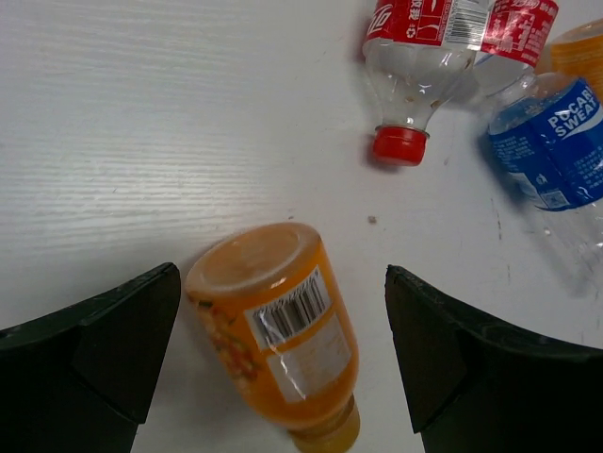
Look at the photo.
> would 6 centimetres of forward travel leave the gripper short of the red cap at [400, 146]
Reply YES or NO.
YES.
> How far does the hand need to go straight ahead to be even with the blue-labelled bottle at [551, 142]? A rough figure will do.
10 centimetres.
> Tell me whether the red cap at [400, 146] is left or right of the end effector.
Right.
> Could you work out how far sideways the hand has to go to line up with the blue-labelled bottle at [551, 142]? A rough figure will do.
16 centimetres right.
